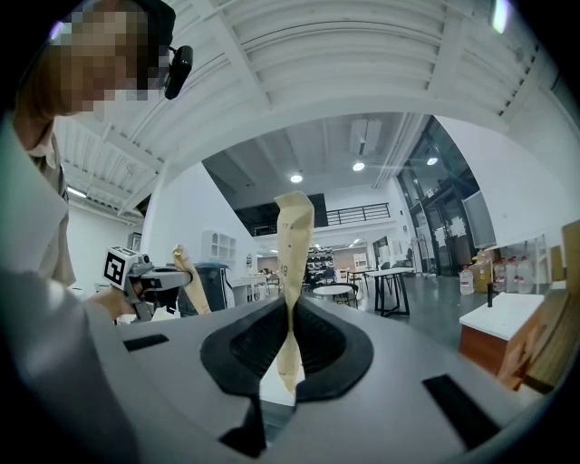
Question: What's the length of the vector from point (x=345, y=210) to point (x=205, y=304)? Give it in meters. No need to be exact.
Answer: 7.4 m

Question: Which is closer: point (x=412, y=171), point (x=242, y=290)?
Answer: Point (x=242, y=290)

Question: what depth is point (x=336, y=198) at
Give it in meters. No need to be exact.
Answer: 7.2 m

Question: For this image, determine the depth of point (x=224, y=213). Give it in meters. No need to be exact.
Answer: 3.8 m

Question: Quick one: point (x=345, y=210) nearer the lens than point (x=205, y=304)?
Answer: No

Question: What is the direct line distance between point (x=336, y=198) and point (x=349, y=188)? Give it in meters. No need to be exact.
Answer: 1.0 m

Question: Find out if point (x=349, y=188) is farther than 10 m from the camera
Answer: No

